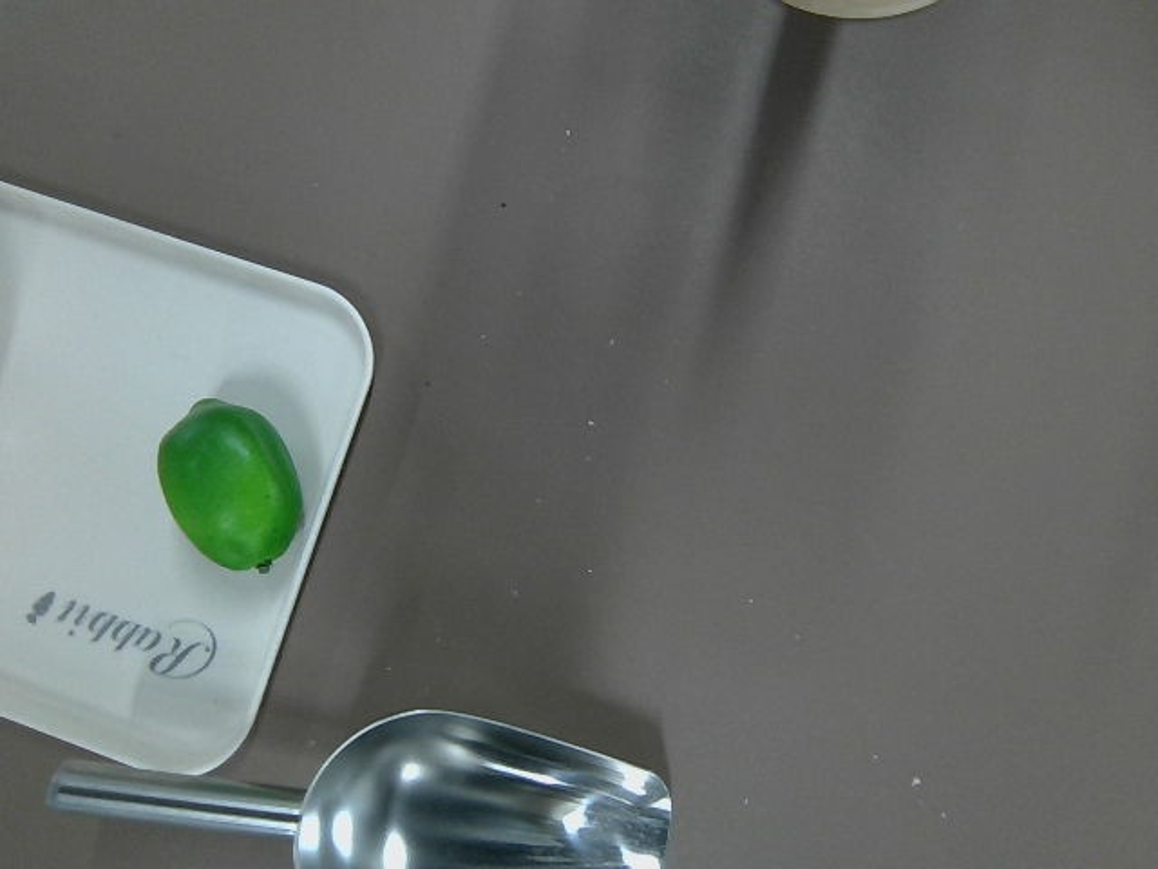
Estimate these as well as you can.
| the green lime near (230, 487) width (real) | 6.5 centimetres |
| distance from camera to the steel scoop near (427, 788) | 34.3 centimetres |
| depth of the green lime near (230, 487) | 32.5 centimetres |
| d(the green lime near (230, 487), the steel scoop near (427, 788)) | 14.5 centimetres |
